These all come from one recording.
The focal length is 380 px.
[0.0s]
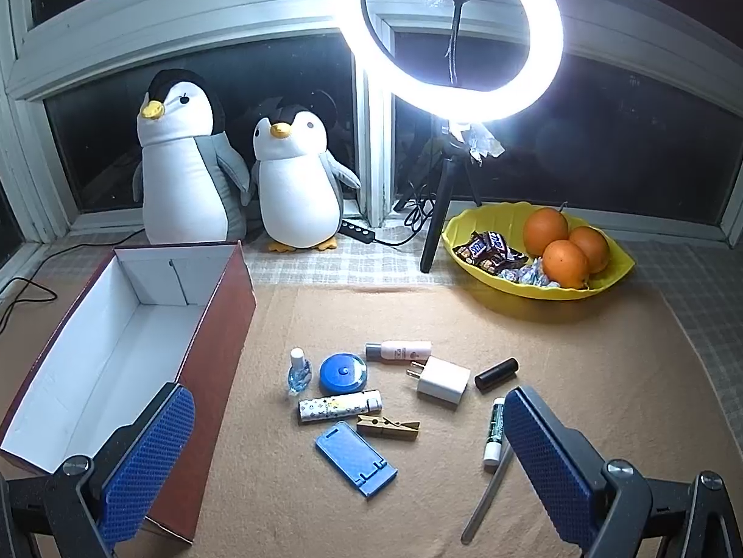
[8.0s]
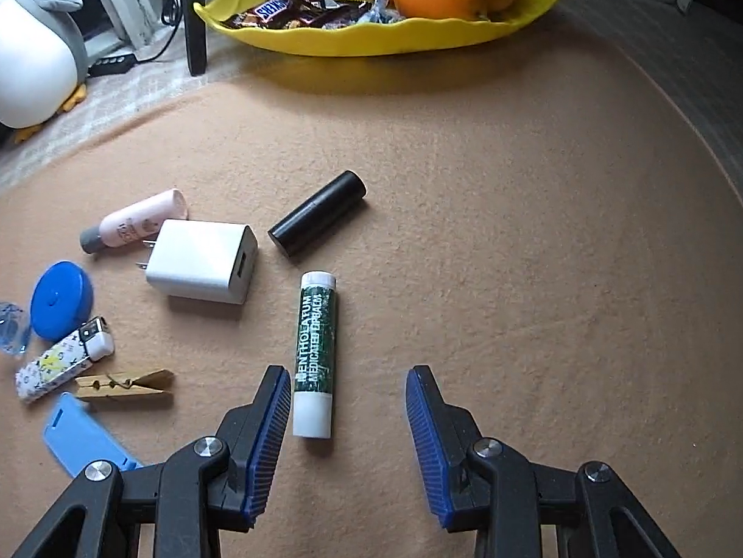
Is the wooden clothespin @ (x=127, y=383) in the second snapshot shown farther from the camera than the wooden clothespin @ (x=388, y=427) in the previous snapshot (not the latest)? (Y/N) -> N
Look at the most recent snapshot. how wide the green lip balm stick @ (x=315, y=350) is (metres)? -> 0.016
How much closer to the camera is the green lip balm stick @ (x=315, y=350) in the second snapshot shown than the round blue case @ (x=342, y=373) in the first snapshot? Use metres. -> 0.233
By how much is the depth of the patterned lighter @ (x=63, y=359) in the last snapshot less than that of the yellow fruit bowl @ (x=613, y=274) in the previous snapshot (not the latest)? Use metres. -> 0.297
